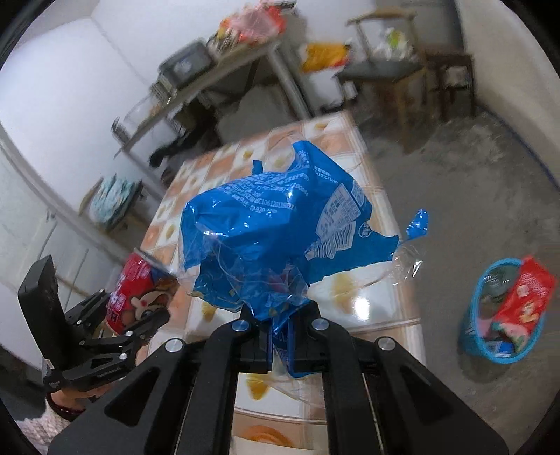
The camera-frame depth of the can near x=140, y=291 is 16.8 cm.
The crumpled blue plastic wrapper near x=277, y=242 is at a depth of 7.4 cm.
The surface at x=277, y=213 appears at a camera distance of 7.5 cm.
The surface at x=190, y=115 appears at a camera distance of 160.2 cm.
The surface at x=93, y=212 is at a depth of 119.7 cm.
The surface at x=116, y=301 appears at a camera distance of 16.3 cm.
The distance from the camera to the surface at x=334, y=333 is 7.2 cm.
